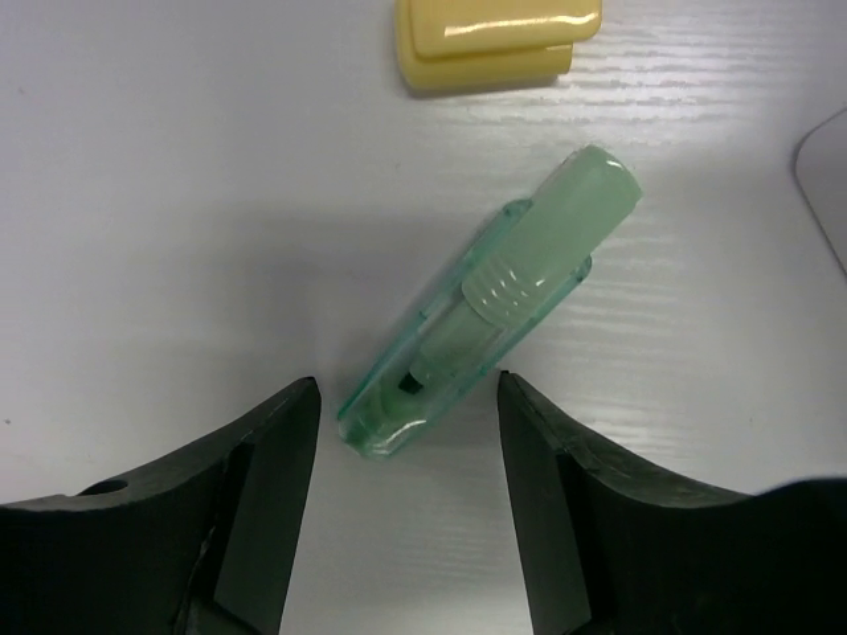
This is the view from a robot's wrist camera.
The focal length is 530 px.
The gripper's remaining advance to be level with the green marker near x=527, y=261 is 1.4cm.
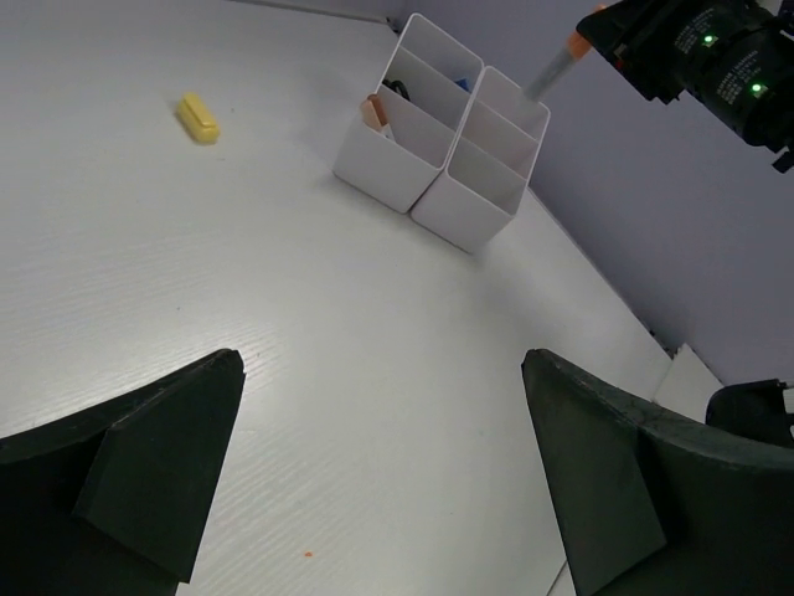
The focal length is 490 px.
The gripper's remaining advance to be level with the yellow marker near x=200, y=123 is 30.7cm.
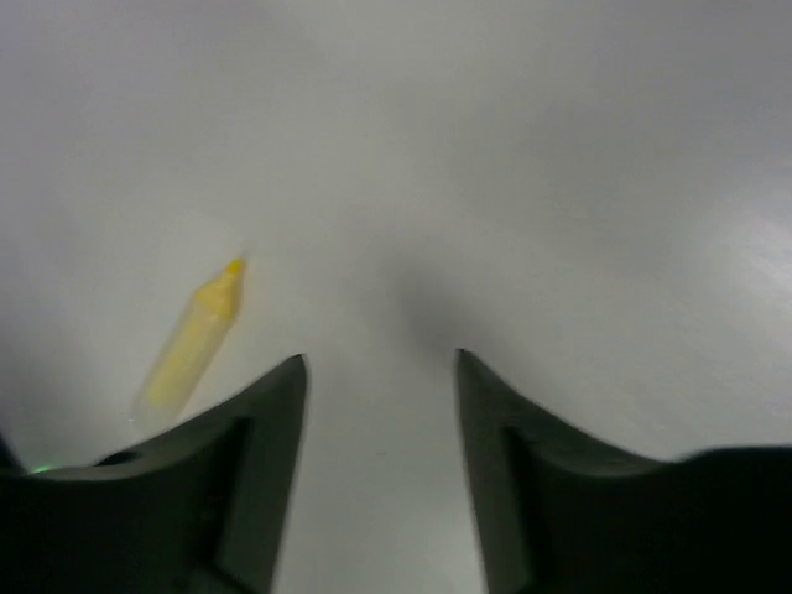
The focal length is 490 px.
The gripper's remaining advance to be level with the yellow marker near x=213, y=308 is 7.0cm.
